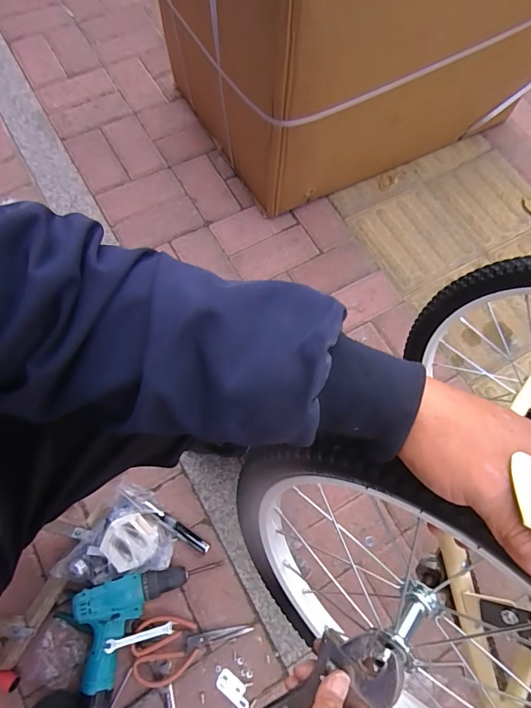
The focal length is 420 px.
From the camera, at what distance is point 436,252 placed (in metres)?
0.962

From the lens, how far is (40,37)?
1170 mm

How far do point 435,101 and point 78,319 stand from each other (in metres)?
0.854

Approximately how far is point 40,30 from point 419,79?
1.026 meters

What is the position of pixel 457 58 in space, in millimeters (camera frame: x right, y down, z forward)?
(331, -505, 740)

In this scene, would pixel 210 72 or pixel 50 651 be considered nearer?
pixel 50 651

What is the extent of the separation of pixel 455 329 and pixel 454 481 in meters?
0.763

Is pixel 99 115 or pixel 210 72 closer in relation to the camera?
pixel 210 72

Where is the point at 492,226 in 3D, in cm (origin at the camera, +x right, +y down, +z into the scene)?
(52.9, -29.6, 97.8)

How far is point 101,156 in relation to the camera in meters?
1.069

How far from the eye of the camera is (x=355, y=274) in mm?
948

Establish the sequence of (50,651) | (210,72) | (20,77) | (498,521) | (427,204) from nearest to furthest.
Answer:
1. (498,521)
2. (50,651)
3. (210,72)
4. (427,204)
5. (20,77)

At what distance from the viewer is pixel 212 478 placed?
2.598ft

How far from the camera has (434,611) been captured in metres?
0.392

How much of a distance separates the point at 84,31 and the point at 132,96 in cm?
23.0

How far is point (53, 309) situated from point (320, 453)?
0.212 m

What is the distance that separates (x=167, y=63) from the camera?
1.091 m

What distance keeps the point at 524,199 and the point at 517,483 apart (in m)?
1.008

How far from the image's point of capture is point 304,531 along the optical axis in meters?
0.766

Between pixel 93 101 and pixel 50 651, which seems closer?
pixel 50 651

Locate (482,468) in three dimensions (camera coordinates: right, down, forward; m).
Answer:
(0.119, 0.063, 0.223)

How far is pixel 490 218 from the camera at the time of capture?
0.985 m

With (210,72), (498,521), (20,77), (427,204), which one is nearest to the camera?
(498,521)
